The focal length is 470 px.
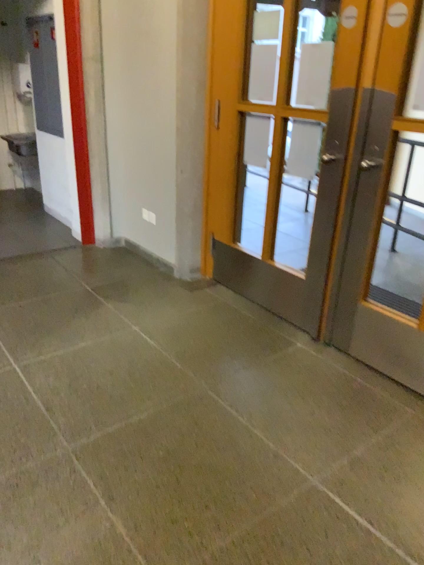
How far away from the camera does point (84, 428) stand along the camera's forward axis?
1.97 m

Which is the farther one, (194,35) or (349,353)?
(194,35)

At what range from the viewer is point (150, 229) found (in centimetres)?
372

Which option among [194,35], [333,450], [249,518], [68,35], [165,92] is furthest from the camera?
[68,35]

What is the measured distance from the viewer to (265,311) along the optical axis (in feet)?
9.90

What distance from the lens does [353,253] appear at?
7.75ft

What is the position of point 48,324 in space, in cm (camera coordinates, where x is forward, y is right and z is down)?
(275, -95, 28)

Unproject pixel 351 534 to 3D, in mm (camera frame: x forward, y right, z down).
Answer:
(1550, 461, 850)

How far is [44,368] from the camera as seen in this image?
235 centimetres

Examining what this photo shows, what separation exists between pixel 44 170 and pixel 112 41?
175 centimetres

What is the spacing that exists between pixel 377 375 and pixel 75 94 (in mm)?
2933

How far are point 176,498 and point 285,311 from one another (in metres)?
1.46

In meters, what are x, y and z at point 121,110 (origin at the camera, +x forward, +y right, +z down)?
(3.67, -0.70, -1.30)

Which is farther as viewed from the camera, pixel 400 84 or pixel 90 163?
pixel 90 163

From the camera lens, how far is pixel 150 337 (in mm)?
2658

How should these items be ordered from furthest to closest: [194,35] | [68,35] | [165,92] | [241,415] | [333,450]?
[68,35]
[165,92]
[194,35]
[241,415]
[333,450]

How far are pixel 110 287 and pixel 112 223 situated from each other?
3.01ft

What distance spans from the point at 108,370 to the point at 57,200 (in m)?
2.79

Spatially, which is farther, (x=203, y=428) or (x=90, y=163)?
(x=90, y=163)

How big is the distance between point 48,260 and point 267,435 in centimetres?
241

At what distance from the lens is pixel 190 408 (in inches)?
83.0

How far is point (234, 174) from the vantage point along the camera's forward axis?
3.02 meters

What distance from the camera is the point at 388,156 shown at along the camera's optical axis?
2.14m
